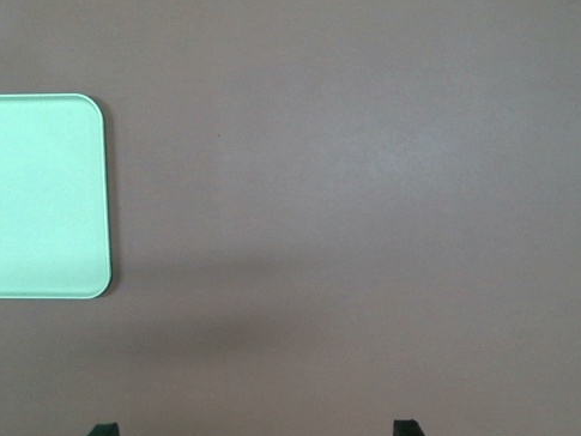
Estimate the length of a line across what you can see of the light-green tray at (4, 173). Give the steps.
Physical size: about 26.5 cm
Opposite edges: (5, 96), (5, 296)
Size in pixels = 296 - 96 = 200 px
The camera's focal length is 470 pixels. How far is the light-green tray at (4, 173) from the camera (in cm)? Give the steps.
Distance = focal length * physical size / size in pixels = 470 * 26.5 / 200 = 62.3 cm
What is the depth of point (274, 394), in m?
0.633
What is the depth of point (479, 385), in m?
0.619
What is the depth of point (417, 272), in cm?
60.4
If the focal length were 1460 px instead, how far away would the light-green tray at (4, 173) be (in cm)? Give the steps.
Distance = focal length * physical size / size in pixels = 1460 * 26.5 / 200 = 193.4 cm
